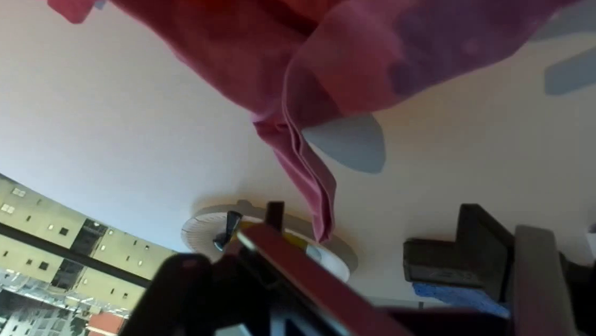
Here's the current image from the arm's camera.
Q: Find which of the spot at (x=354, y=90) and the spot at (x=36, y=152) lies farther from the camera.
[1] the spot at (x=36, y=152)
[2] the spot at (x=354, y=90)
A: [1]
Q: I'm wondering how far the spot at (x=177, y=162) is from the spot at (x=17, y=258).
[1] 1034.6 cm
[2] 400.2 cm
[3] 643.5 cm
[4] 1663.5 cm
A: [2]
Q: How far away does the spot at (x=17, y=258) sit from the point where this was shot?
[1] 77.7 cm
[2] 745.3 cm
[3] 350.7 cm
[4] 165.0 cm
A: [3]
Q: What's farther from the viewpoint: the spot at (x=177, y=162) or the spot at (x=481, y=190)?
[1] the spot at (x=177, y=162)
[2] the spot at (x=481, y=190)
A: [1]
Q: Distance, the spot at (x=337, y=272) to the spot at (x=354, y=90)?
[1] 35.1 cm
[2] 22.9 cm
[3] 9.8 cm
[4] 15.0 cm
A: [1]
